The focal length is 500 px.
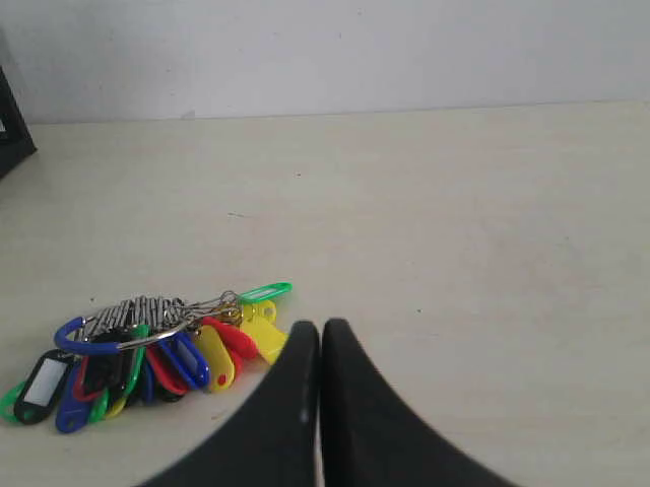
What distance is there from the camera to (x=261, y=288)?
39.2 cm

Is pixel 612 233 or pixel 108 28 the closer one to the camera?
pixel 612 233

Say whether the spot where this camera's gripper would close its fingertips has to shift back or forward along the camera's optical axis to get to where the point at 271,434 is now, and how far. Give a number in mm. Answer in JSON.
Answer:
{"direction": "back", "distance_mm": 49}

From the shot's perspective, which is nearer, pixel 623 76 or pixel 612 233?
pixel 612 233

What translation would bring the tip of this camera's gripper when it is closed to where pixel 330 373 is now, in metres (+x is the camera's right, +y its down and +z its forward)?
(0.002, -0.004, -0.028)

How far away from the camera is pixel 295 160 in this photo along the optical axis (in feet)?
1.886

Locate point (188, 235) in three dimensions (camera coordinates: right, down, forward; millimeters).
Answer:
(-125, 12, 463)

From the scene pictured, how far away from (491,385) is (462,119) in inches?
16.16

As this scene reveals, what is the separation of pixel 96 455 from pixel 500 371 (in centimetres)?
24.8

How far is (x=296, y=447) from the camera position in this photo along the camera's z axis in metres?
0.067

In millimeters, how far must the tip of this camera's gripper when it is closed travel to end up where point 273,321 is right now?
252

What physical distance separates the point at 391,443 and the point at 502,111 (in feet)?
2.144

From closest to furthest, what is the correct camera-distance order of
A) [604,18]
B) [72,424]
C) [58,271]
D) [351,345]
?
[351,345] → [72,424] → [58,271] → [604,18]

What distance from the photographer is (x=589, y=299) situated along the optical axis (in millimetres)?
370

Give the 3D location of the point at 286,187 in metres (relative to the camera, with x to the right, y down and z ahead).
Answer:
(-0.038, -0.037, 0.526)

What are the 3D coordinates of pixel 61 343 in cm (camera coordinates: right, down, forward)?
(-16.4, 7.6, 31.7)

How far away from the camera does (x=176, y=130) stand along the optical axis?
2.178 feet

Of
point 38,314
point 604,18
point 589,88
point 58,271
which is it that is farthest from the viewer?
point 589,88

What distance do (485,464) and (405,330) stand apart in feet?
0.336

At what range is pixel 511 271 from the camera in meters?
0.399

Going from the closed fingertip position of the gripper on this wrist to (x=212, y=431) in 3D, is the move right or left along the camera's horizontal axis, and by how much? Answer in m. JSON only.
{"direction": "left", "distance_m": 0.065}

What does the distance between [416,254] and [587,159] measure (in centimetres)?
25.2

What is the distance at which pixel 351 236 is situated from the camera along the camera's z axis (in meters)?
0.448

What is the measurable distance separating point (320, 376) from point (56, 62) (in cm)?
70.3

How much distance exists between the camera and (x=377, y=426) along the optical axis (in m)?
0.074

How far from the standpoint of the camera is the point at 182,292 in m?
0.399

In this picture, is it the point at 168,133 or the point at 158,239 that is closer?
the point at 158,239
